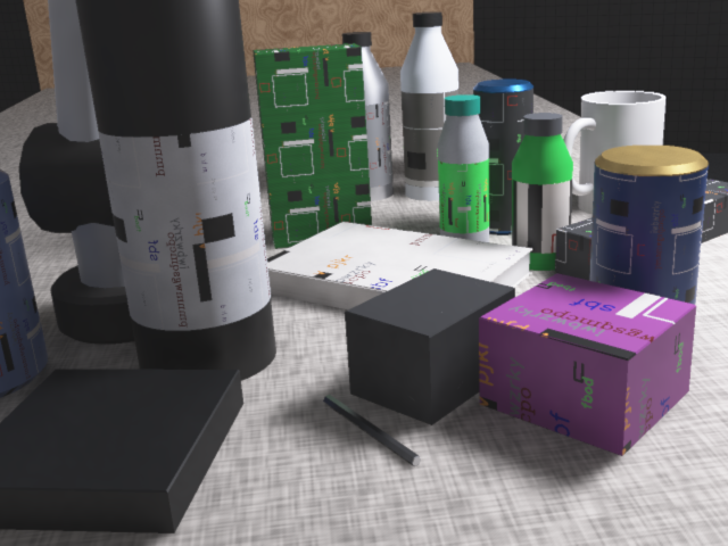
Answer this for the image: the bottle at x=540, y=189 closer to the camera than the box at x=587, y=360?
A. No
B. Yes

A

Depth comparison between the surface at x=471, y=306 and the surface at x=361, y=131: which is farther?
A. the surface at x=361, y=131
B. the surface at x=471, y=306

A

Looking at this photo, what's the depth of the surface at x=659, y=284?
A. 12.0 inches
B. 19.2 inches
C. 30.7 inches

B

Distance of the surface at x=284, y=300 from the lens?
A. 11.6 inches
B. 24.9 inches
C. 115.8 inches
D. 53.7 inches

B

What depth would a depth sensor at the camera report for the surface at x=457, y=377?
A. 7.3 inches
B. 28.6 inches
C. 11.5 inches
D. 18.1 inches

D

